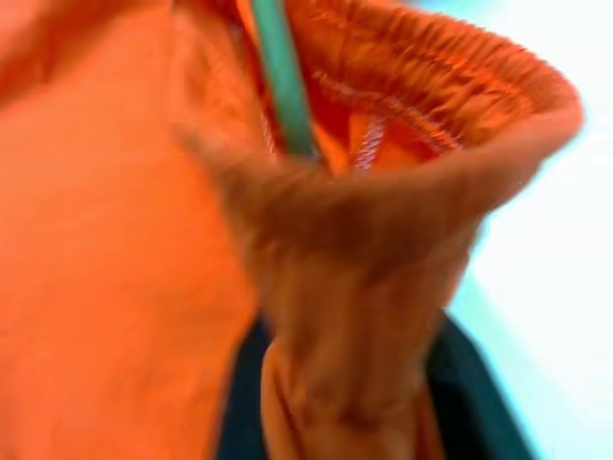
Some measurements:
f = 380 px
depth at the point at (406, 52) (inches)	3.2
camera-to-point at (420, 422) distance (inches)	2.4
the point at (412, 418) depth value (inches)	2.4
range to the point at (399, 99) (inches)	3.5
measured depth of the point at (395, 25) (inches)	3.2
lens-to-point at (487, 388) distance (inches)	2.5
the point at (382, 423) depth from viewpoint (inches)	2.4
